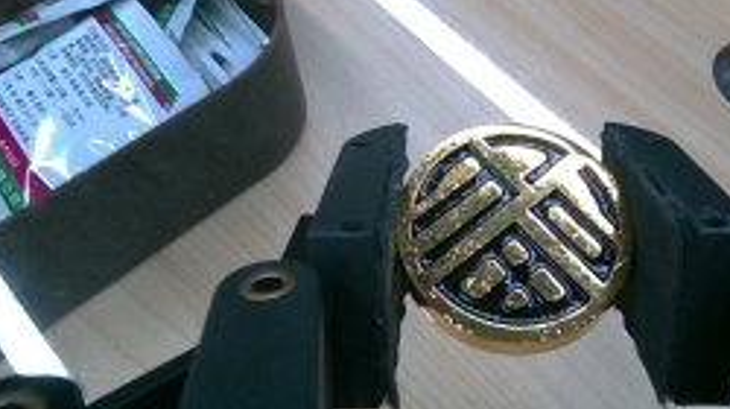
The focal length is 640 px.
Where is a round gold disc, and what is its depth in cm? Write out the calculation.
Location: (512, 238)
Endpoints: (513, 127), (513, 352)
Size in pixels = 352 - 127 = 225 px
Real size ≈ 3.1 cm
Depth = focal length · real size / size in pixels = 640 · 3.1 / 225 = 8.8 cm
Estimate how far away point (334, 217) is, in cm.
7.6
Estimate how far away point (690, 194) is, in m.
0.079
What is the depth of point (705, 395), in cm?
7.7
